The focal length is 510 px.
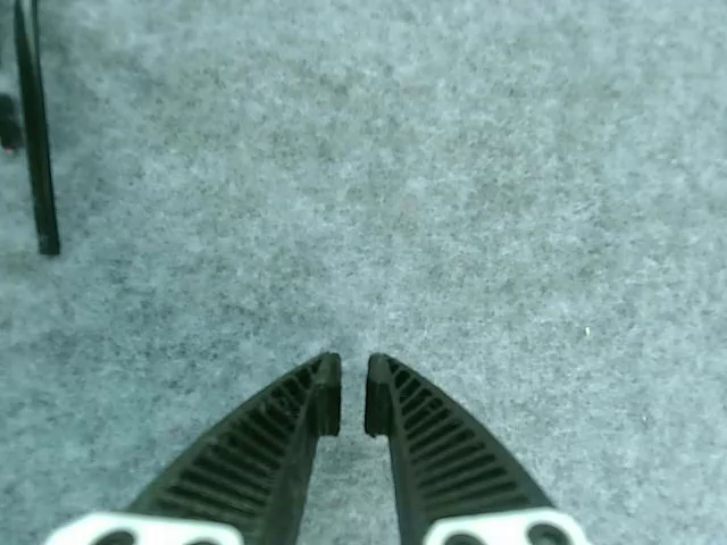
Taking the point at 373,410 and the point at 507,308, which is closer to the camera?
the point at 373,410

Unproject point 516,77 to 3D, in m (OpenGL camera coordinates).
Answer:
(0.039, 0.055, -0.145)

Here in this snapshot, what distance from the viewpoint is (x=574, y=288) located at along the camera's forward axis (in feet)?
0.46

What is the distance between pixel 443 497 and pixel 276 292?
0.238ft

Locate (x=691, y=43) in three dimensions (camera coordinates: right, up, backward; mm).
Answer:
(92, 67, -149)

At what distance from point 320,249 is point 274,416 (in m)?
0.05

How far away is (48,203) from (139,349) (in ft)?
0.14

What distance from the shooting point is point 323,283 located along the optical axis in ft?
0.45

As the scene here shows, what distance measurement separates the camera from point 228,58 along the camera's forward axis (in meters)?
0.14

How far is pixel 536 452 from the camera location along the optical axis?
13.4cm

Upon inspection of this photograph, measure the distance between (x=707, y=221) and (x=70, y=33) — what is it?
184mm

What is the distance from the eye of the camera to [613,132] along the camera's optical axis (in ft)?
0.47

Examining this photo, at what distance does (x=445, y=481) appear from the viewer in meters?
0.08

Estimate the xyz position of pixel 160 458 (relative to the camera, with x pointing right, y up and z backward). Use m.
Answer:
(-0.054, -0.047, -0.129)

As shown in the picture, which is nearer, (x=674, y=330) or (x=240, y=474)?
(x=240, y=474)

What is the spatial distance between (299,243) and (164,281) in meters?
0.04

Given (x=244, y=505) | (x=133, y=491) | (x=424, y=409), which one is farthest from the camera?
(x=133, y=491)

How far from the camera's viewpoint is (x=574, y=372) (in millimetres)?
137

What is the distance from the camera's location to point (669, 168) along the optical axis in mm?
144

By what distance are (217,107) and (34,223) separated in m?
0.06

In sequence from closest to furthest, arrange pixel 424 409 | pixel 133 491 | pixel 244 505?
pixel 244 505, pixel 424 409, pixel 133 491

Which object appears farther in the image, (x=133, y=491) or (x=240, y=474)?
(x=133, y=491)

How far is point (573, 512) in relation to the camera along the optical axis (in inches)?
5.19
